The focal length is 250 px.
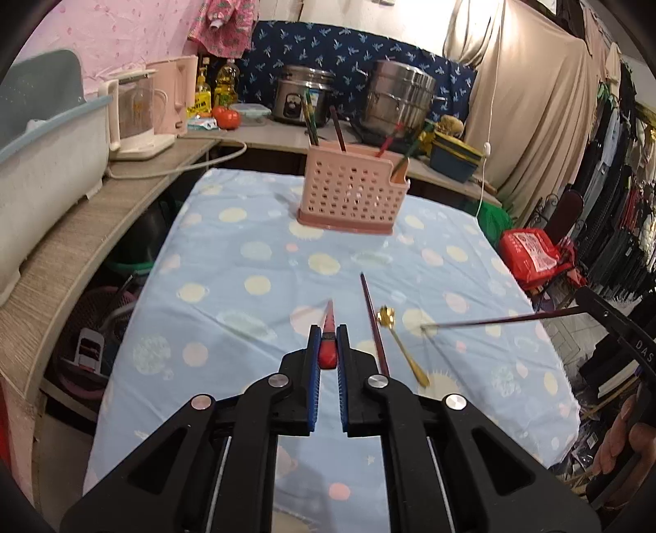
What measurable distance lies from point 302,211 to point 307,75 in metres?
0.73

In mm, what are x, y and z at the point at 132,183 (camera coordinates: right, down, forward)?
(-365, -154, 346)

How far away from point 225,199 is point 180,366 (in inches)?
13.86

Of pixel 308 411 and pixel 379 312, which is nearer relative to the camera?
pixel 308 411

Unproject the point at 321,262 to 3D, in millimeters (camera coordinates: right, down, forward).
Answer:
(-11, -6, 382)

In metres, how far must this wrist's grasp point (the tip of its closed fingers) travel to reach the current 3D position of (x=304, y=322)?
0.17

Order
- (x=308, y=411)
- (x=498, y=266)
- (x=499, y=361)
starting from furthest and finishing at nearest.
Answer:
(x=498, y=266) → (x=499, y=361) → (x=308, y=411)

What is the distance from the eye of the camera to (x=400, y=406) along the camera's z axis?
0.07 meters

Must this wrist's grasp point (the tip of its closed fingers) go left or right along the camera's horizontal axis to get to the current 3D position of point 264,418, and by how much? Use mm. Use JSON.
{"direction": "left", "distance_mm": 18}

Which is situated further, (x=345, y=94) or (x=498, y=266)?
(x=345, y=94)

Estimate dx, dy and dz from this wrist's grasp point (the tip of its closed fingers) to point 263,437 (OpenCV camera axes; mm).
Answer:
(-17, 10, -78)

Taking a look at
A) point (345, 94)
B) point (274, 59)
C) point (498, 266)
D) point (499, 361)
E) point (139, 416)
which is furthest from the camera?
point (345, 94)

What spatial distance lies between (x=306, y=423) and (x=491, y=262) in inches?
22.84

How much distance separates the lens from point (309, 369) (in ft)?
0.29

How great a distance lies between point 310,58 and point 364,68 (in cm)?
27.0

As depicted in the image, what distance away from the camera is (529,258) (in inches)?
34.53

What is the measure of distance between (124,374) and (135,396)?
0.03m

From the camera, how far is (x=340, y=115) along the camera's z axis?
116.9 centimetres

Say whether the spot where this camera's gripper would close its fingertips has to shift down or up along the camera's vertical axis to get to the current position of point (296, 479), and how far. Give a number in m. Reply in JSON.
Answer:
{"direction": "down", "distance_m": 0.153}

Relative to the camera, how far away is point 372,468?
180mm

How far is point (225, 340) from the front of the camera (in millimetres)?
255

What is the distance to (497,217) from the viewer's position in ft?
3.20

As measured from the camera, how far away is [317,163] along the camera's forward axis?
37.6 cm

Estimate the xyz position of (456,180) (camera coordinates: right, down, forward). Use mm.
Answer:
(501, -335, 856)

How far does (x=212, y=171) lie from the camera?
0.54 meters

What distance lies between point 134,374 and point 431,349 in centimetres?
35.7

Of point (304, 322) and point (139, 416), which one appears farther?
point (304, 322)
